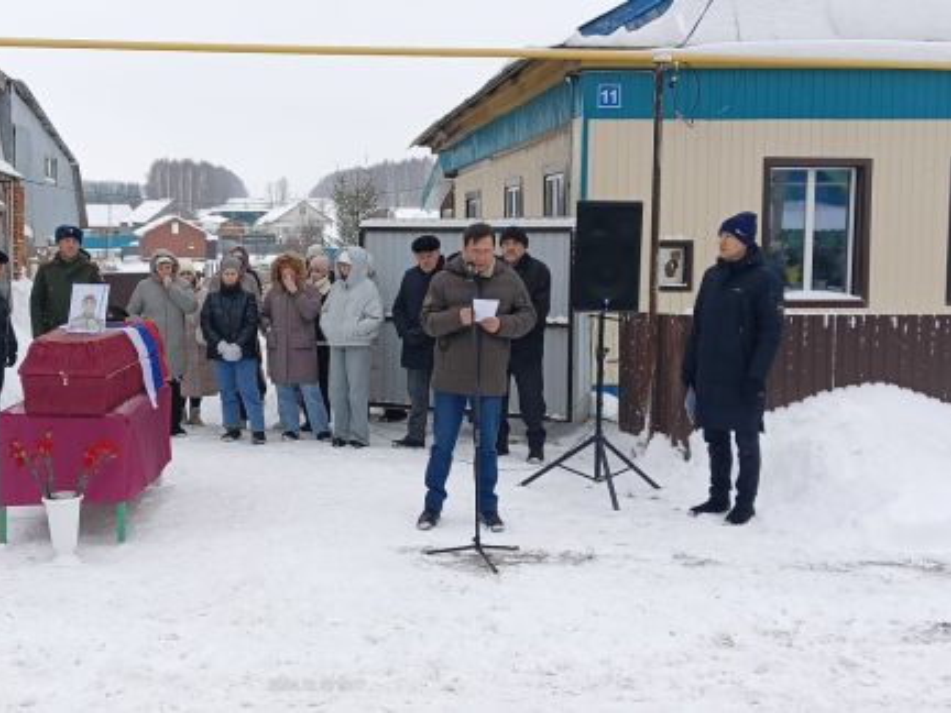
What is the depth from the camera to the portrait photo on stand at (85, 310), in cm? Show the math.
Edge pixels: (87, 283), (87, 331)
Physical size across the line of sight ≈ 31.5 cm
Size in pixels = 331 - 283 = 48 px
Focal length ≈ 1210 px
Distance = focal length · physical size / size in pixels = 1210 · 31.5 / 48 = 794.1 cm
